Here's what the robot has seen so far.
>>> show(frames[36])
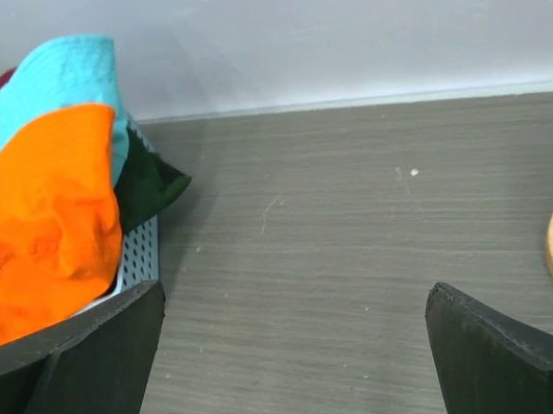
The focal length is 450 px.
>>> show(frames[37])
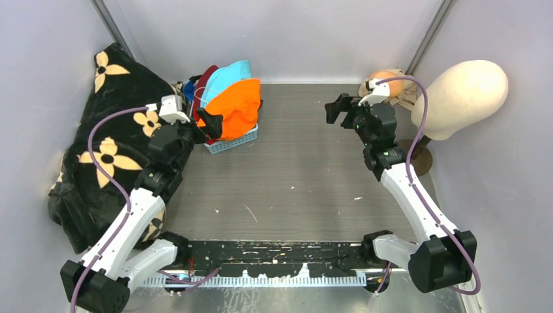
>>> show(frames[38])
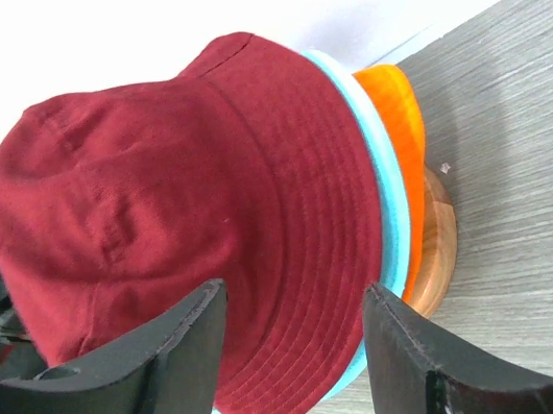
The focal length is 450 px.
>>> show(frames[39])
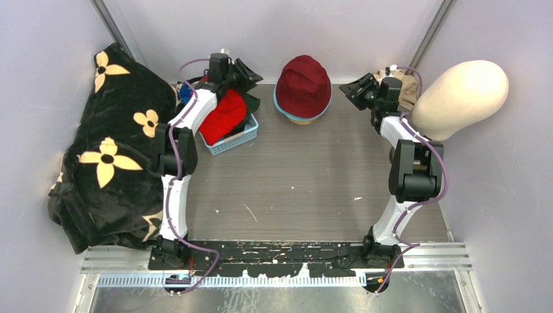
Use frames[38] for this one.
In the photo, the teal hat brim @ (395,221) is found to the right of the gripper.
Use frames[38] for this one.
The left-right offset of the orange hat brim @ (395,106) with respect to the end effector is 5.8 centimetres to the right.
